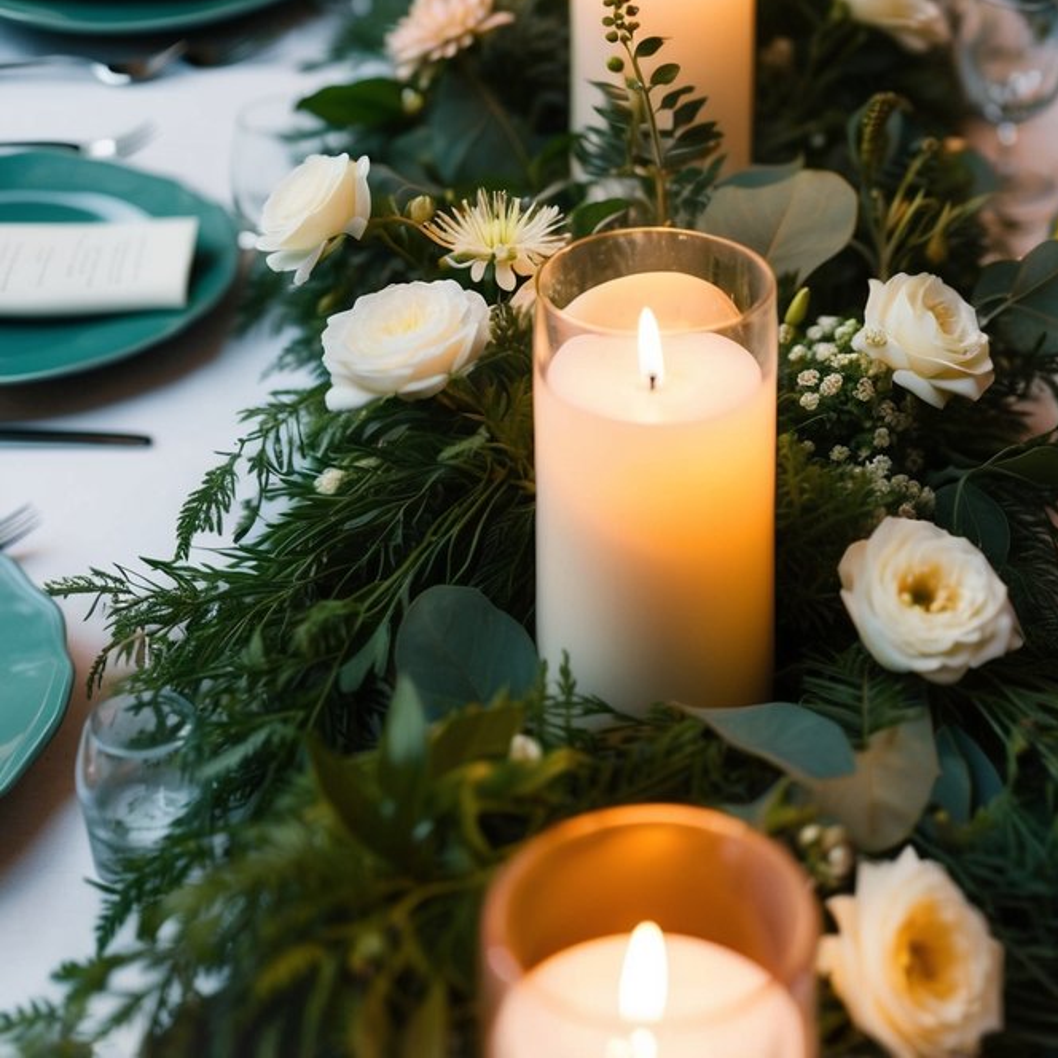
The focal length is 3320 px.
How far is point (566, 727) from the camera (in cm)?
131.8
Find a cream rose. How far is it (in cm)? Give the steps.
Position in the image: (926, 601)
Edges: (850, 548), (1006, 654)
Apparent size = √((1006 − 850)² + (654 − 548)²) = 189 px
Real size ≈ 7.6 cm
Distance = focal length × real size ÷ apparent size = 3320 × 7.6 ÷ 189 = 133.5 cm
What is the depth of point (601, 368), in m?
1.332
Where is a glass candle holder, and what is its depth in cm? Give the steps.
Position in the image: (657, 469)
Edges: (649, 230), (662, 698)
Apparent size = √((662 − 649)² + (698 − 230)²) = 468 px
Real size ≈ 18.8 cm
Distance = focal length × real size ÷ apparent size = 3320 × 18.8 ÷ 468 = 133.4 cm
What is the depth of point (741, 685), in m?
1.367
